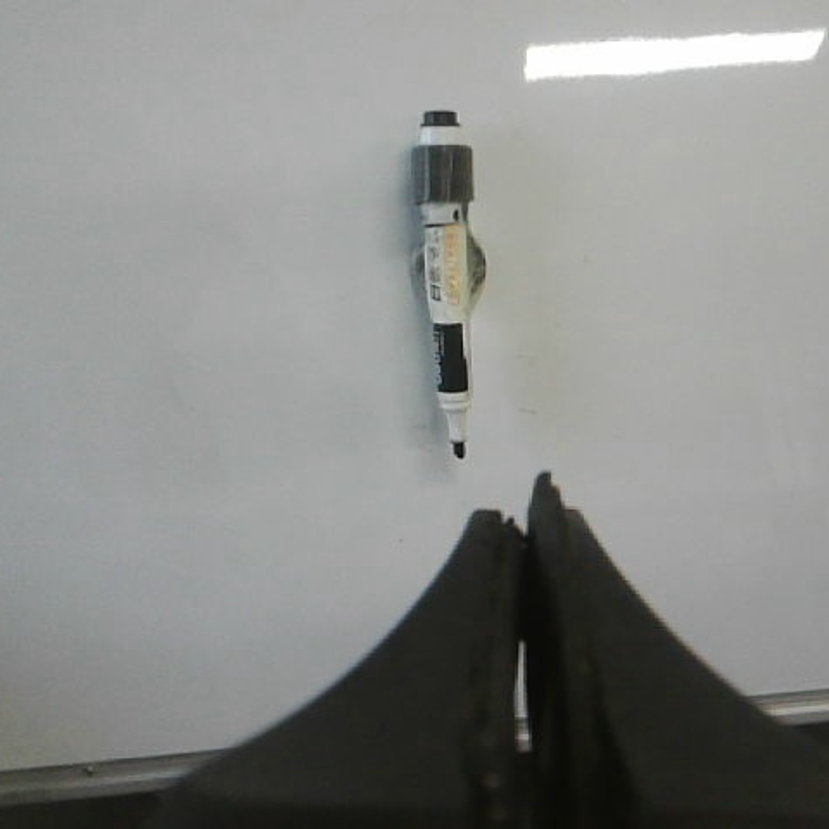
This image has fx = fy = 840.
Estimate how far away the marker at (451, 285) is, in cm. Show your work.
Physical span ~ 14.3 cm
Opposite edges: (443, 110), (460, 457)
Apparent span = sqrt((460 - 443)**2 + (457 - 110)**2) = 347 px
Distance = focal length * physical span / apparent span = 840 * 14.3 / 347 = 34.6 cm
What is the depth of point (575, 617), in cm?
9.1
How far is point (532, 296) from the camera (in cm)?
36.1
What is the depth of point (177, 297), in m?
0.35
